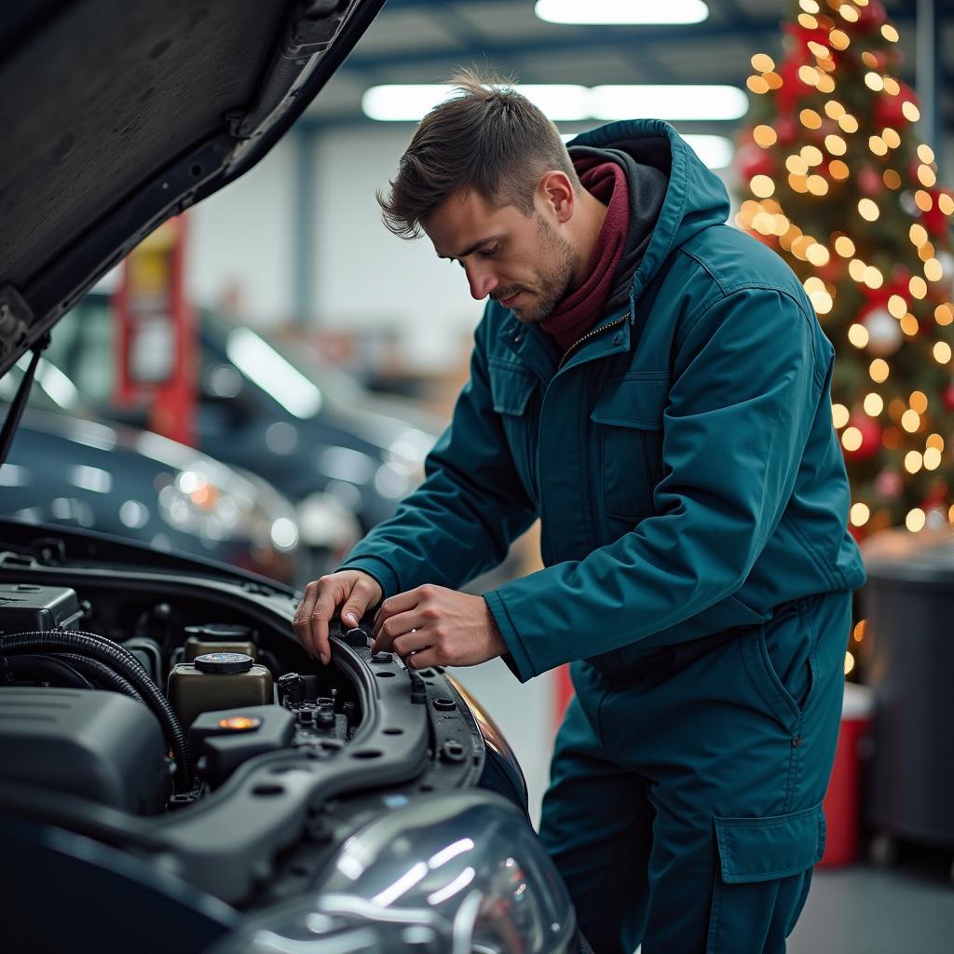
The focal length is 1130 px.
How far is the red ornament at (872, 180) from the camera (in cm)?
381.2
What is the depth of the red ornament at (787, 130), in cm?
382.6
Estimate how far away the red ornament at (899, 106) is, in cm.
390.0
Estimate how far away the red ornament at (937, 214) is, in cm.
398.6
